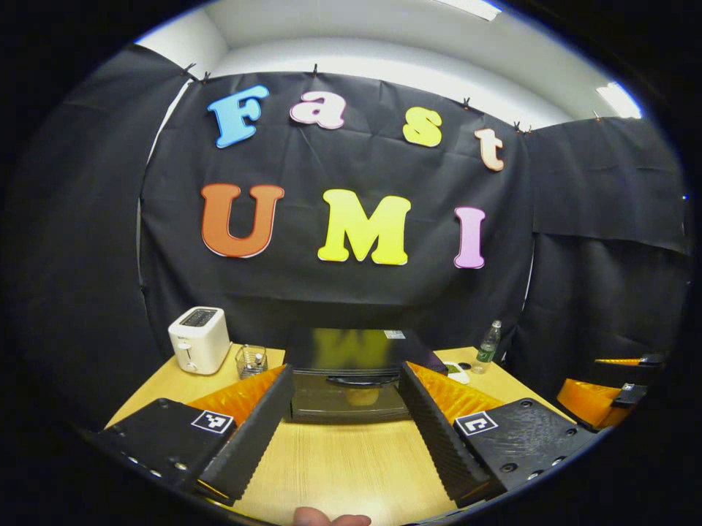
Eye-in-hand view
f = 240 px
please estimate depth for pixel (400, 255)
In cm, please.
About 87.4 cm
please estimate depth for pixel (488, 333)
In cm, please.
About 61.6 cm
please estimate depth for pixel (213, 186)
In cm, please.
About 73.1 cm
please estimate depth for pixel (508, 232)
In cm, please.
About 92.3 cm
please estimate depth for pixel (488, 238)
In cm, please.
About 91.3 cm
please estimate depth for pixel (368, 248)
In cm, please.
About 86.1 cm
